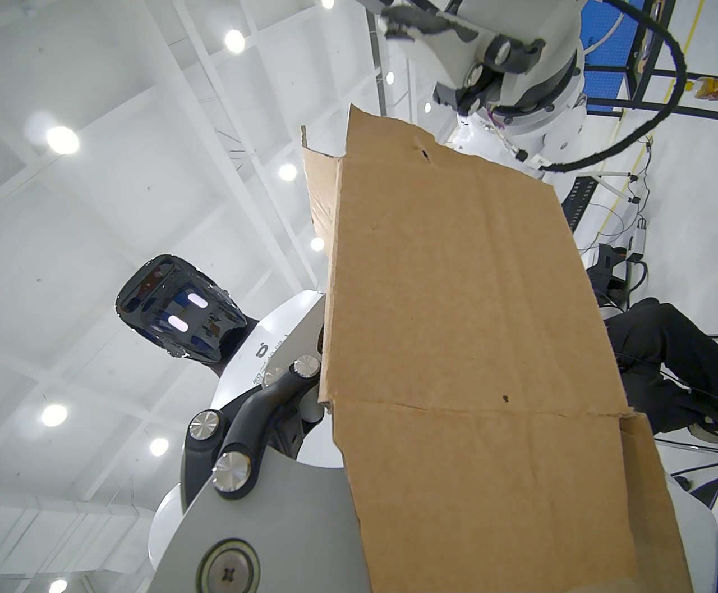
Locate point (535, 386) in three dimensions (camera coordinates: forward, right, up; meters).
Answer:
(0.061, 0.044, -0.024)

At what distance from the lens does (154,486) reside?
377.5cm

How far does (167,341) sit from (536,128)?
570mm

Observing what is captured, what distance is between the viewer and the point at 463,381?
0.199 ft

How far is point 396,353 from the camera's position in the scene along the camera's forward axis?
0.202 feet

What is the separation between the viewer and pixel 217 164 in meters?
3.144

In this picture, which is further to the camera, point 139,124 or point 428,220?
point 139,124

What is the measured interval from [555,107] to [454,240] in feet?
0.577

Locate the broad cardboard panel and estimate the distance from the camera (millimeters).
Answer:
(465, 315), 67 millimeters

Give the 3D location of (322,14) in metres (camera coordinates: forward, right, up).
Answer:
(3.347, -0.334, 3.548)

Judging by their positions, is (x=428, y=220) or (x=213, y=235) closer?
(x=428, y=220)

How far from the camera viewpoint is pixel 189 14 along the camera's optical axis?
2.725 meters

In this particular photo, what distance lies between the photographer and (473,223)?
0.079 m

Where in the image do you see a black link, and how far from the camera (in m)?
(263, 405), 0.073 m

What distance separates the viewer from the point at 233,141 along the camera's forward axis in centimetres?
326.7

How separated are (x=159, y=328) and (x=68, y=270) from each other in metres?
3.305

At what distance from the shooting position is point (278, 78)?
3.306m

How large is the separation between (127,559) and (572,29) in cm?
624.7

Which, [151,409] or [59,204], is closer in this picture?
[59,204]
